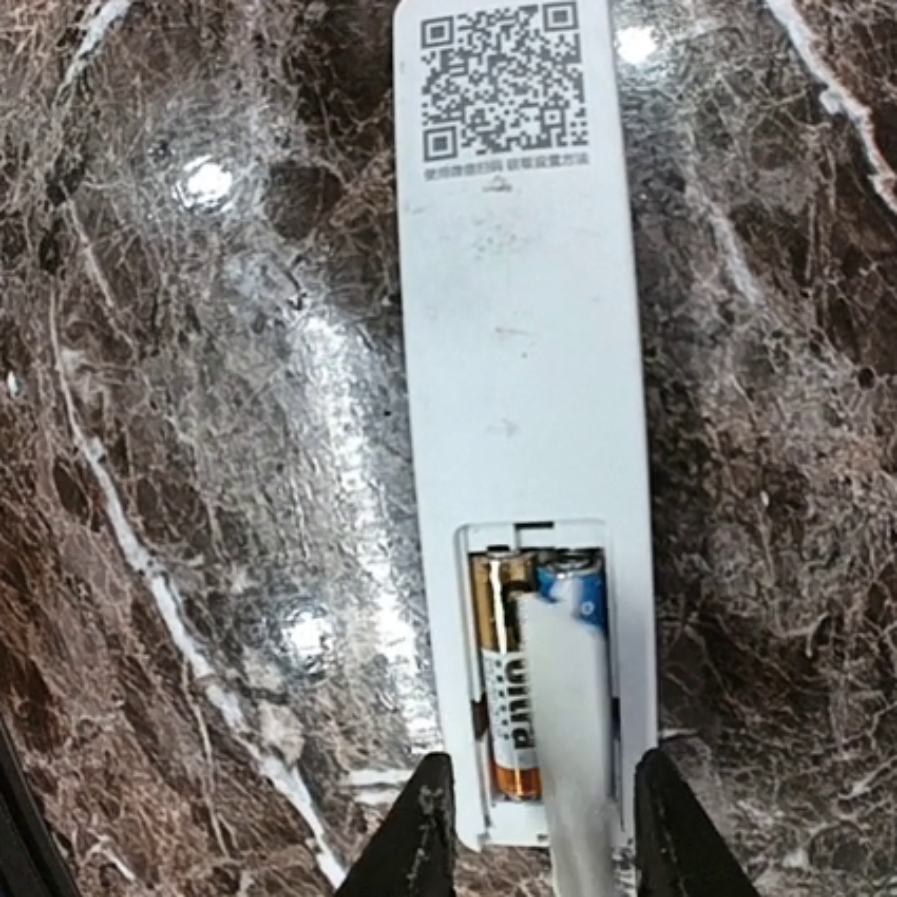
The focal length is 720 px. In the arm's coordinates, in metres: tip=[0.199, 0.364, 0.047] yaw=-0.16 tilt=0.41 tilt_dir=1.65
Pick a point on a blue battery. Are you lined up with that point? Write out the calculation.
Blue battery: at (573, 573)
Going straight down, the gripper lands at: (552, 746)
Error right in the image ≈ 0.004 m
Error up in the image ≈ 0.028 m
Image right, in the arm's axes = (cos(yaw), sin(yaw)) = (cos(-0.16), sin(-0.16)) = (0.987, -0.159)
Image up, in the arm's axes = (-sin(yaw), cos(yaw)) = (0.159, 0.987)
Move = error right × image right + error up × image up = 0.004 × (0.987, -0.159) + 0.028 × (0.159, 0.987) = (0.008, 0.027) m
Target = tip + move = (0.199, 0.364) + (0.008, 0.027) = (0.207, 0.391) m
Distance to move = √(0.008² + 0.027²) = 0.028 m
Lined up (within 0.02 m)? 0.028 ≥ 0.02, so no
